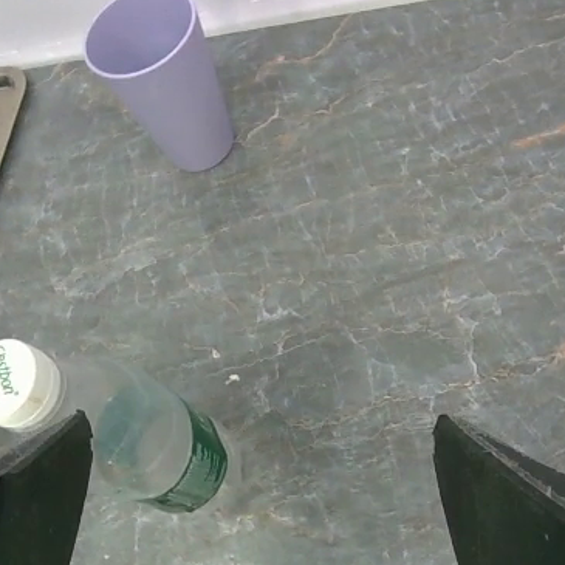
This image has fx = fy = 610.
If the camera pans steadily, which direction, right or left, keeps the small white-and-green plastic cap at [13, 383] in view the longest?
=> left
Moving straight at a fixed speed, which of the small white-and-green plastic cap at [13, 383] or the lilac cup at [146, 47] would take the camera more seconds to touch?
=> the lilac cup
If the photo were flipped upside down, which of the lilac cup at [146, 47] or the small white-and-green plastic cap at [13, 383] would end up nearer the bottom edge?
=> the lilac cup
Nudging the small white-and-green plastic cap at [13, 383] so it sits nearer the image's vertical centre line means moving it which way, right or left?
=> right
